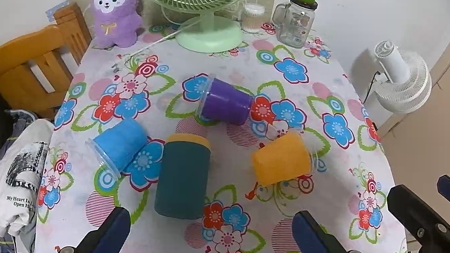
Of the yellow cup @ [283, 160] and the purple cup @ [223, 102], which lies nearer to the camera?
The yellow cup is the nearer one.
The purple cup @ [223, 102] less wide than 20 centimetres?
yes
